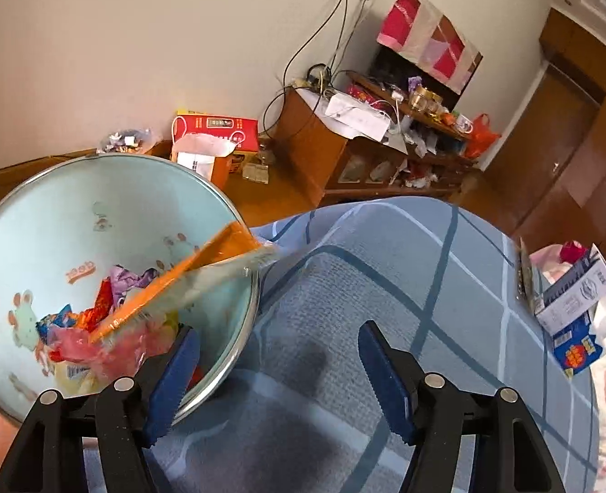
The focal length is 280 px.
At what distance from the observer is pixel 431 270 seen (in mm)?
227

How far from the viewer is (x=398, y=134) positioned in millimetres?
1124

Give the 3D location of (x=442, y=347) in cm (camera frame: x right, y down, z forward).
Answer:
(10.4, 7.2, 17.7)

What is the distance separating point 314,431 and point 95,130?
1.303 meters

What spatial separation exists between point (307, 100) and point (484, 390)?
123.1cm

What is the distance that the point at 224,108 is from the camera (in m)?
1.154

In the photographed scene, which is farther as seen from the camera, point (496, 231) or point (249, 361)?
point (496, 231)

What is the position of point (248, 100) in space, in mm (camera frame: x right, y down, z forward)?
(-243, -693, 1180)

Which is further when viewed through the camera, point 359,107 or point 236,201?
point 236,201

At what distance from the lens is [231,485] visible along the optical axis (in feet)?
0.288

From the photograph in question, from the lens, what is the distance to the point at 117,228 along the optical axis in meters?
0.241

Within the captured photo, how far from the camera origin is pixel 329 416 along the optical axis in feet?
0.381

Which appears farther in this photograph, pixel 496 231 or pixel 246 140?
pixel 246 140

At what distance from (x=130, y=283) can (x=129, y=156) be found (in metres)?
0.136

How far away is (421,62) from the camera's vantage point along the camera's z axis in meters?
1.179

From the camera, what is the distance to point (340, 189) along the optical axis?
1252mm

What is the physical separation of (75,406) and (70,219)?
22.0 centimetres

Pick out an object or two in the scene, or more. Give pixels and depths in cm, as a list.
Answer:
- blue checked cover (415, 276): 21.3 cm
- packet (189, 280): 15.3 cm
